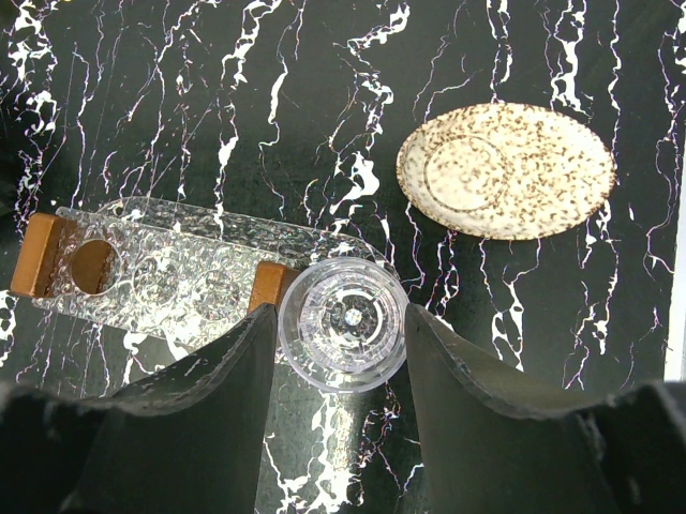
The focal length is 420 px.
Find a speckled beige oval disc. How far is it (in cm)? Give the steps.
Location: (491, 170)
Opposite edges: (398, 171), (614, 171)
Size in the image = 614 - 398 = 216 px
Physical size ~ 17.5 cm
Depth = focal length * physical size / size in the image = 420 * 17.5 / 216 = 34.0 cm
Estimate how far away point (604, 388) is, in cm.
33.0
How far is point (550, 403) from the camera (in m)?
0.064
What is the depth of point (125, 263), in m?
0.297
